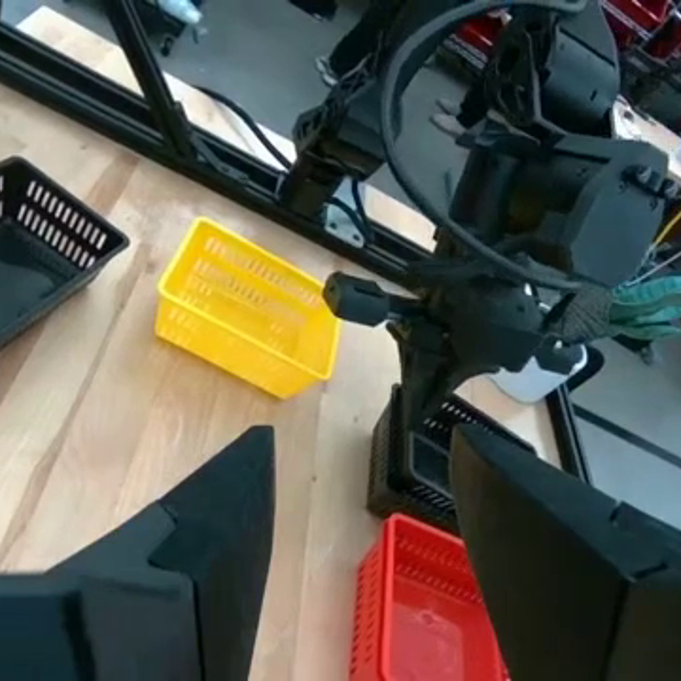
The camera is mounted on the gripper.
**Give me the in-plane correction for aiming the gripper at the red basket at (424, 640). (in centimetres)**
right 7.8, down 29.9

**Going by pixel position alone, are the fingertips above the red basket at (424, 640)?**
yes

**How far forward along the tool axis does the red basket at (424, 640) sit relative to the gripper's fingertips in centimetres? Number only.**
24.2

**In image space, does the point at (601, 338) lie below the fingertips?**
no

